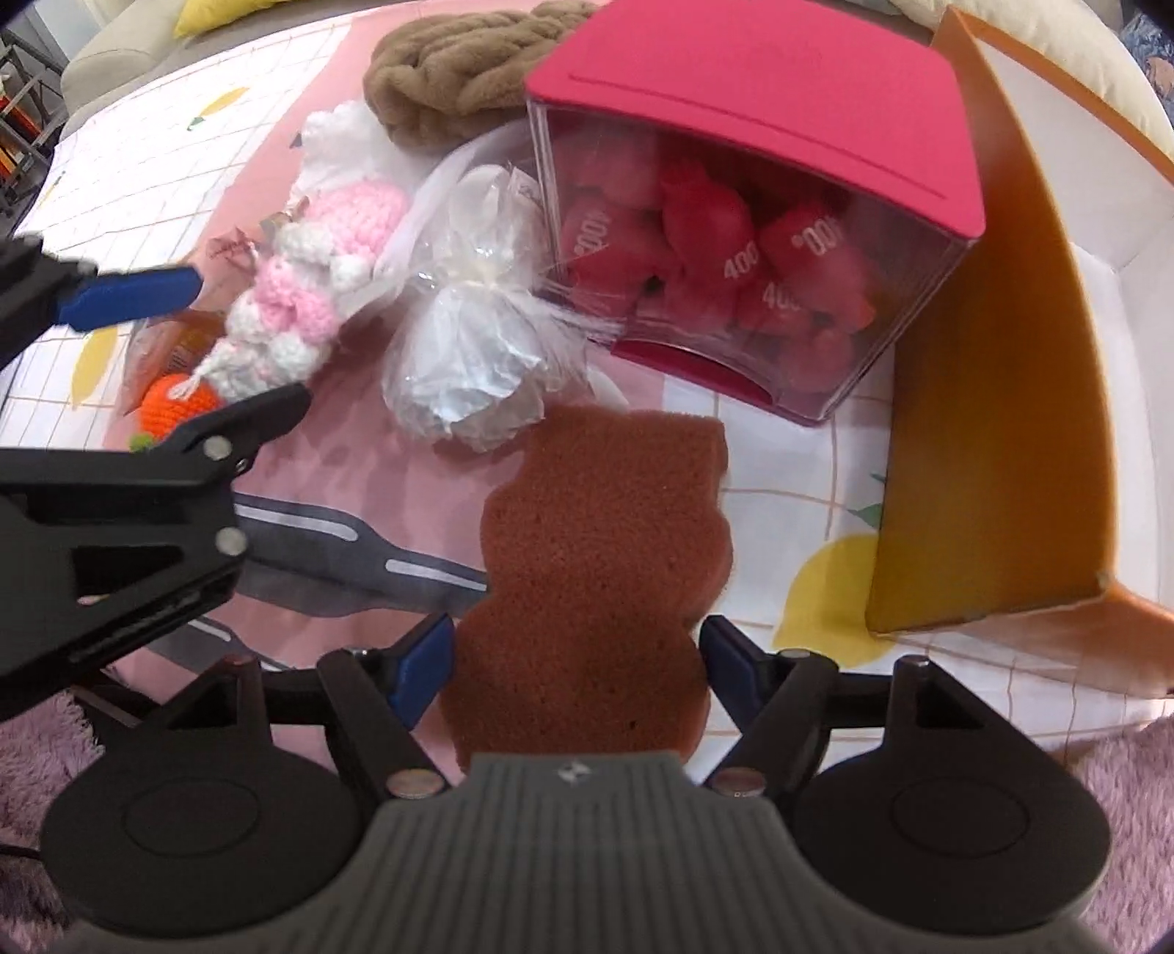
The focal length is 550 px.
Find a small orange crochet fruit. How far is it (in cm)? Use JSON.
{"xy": [180, 407], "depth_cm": 18.2}
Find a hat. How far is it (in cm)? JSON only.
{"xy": [309, 294], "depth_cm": 14.9}
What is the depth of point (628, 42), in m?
0.111
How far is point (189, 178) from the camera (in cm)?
28.1
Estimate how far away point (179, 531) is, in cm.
8.9
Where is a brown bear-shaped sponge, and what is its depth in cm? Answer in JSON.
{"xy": [602, 558], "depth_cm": 13.8}
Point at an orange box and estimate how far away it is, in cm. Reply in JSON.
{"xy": [1013, 412], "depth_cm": 11.2}
